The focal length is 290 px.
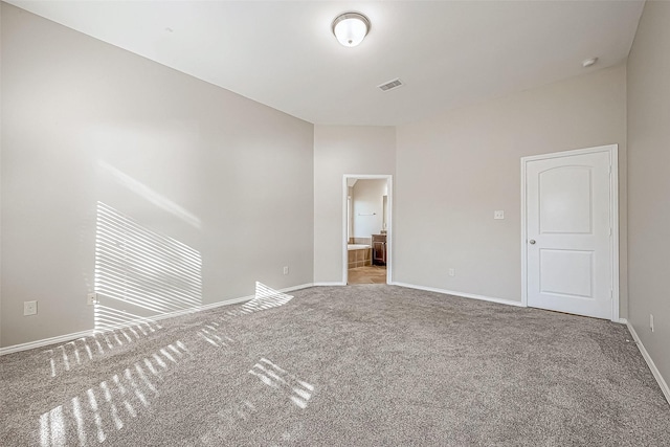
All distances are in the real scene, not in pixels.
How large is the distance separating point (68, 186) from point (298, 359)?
2594 millimetres

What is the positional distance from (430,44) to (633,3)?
1.53 metres

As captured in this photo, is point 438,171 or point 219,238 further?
point 438,171

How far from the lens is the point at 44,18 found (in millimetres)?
2500

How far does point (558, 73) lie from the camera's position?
3336mm

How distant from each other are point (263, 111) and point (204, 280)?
2.55m

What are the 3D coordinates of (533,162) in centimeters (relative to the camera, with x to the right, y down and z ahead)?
(256, -78, 370)

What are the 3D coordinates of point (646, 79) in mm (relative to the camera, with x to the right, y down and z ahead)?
(2526, -1172, 2328)

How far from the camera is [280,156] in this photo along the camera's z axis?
4.54 metres

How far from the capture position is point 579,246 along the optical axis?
3.36 meters

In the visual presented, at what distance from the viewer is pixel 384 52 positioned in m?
2.95

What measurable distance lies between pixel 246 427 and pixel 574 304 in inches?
150

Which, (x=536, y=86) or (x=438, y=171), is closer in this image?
(x=536, y=86)

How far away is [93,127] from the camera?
2764mm

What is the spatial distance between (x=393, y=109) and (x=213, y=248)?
3.29 m

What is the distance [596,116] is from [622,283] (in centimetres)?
187

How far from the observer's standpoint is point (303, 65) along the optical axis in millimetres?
3207

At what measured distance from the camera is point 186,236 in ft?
11.2

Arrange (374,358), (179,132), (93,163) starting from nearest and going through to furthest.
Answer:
(374,358) < (93,163) < (179,132)

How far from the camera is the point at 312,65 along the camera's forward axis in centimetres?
321

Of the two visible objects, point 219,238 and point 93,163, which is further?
point 219,238

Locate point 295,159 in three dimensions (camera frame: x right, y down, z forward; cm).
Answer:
(-65, -106, 478)

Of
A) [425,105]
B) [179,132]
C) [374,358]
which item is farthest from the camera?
[425,105]
